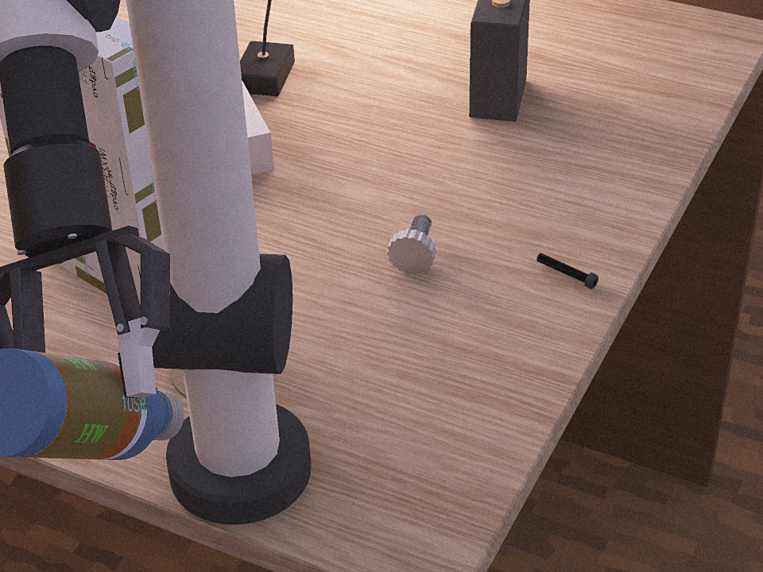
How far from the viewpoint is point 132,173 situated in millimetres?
1309

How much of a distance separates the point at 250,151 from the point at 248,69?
17.4 cm

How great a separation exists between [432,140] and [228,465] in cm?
56.8

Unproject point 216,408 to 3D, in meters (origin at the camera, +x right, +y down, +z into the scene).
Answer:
(-0.132, 0.098, 1.174)

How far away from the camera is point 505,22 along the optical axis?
159.8 centimetres

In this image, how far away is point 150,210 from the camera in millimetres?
1349

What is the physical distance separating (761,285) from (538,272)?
4.577ft

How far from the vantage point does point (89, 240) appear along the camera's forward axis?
820 millimetres

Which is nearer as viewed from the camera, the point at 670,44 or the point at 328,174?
the point at 328,174

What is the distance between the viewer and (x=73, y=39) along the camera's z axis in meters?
0.839

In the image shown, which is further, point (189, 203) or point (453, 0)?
point (453, 0)

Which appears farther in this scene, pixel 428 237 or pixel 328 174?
pixel 328 174

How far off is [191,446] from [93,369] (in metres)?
0.479

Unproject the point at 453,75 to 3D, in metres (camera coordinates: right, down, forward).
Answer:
(0.086, -0.251, 1.753)

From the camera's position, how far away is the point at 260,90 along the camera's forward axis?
1.725 m

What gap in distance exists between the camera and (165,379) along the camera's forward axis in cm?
136.7

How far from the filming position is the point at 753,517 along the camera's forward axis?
2322mm
